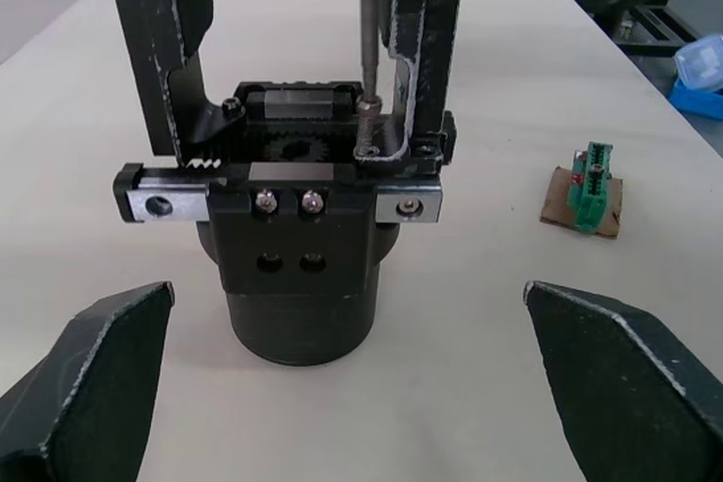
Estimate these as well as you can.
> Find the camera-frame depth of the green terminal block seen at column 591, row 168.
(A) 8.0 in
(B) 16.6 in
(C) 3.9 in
A
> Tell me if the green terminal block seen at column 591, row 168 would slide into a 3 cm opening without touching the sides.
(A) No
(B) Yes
B
